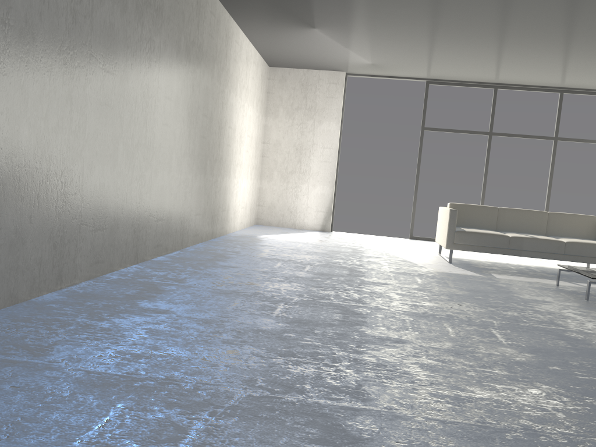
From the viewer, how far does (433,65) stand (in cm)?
710

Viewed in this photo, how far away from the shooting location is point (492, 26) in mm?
5303

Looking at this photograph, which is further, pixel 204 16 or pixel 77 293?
pixel 204 16

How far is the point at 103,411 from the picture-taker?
1513 millimetres

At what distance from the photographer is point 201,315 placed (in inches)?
104

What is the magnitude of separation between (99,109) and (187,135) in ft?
5.21

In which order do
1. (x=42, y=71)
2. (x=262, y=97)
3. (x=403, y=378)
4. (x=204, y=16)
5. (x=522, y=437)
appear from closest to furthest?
1. (x=522, y=437)
2. (x=403, y=378)
3. (x=42, y=71)
4. (x=204, y=16)
5. (x=262, y=97)

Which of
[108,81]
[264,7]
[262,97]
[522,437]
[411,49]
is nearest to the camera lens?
[522,437]

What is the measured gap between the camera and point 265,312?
2828 millimetres

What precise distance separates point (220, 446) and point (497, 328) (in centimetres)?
205

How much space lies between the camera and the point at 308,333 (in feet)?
8.18

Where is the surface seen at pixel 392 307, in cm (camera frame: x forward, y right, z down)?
(324, 59, 52)

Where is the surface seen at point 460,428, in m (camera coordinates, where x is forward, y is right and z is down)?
(1.62, 0.51, 0.64)

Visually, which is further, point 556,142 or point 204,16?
point 556,142

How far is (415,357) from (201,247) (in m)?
3.26

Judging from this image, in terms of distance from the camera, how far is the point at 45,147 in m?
2.65

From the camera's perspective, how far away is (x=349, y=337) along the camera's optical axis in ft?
8.19

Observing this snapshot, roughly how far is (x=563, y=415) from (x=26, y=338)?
2.04 metres

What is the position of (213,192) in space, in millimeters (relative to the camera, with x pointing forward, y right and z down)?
(5762, -939, -341)

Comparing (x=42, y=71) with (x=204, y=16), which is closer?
(x=42, y=71)

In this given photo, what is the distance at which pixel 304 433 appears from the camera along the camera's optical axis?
1489mm

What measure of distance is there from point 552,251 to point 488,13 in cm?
253

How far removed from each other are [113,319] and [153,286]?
791 mm
